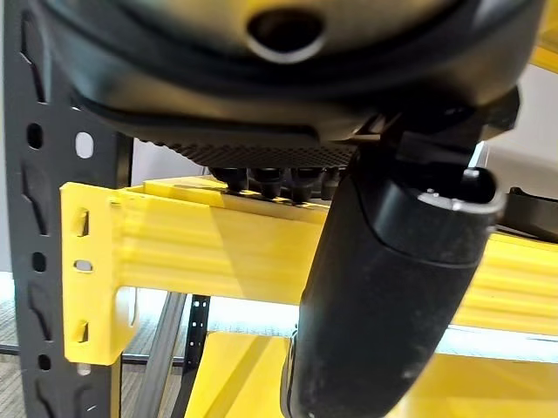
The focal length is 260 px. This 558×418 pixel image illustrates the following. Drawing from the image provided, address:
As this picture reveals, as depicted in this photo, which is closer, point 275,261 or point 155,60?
point 155,60

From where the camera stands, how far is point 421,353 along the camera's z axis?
0.206 feet

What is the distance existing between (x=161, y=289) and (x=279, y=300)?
62mm

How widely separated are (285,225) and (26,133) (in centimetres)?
13.6

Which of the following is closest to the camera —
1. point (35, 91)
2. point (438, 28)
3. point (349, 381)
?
point (438, 28)

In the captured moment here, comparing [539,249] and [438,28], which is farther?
[539,249]

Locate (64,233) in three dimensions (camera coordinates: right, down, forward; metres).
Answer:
(-0.114, 0.007, 0.135)

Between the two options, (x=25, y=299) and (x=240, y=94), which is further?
(x=25, y=299)

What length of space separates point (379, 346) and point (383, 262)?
0.023 m

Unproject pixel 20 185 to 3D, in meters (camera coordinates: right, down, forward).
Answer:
(-0.137, -0.018, 0.135)

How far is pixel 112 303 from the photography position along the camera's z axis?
146 mm

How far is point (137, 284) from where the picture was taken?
5.54 inches

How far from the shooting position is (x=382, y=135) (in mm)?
57

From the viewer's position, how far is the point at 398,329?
0.200 ft

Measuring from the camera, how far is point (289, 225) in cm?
13.2

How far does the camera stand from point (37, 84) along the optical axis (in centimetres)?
12.6

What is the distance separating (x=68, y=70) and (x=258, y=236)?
94 millimetres

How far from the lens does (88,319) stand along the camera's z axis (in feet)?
0.486

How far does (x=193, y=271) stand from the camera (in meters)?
0.135

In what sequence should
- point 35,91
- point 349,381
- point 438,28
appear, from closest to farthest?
point 438,28, point 349,381, point 35,91

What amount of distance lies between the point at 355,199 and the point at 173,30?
4.5cm

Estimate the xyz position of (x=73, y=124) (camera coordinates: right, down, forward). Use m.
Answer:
(-0.106, -0.047, 0.130)

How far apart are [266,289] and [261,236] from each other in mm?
29
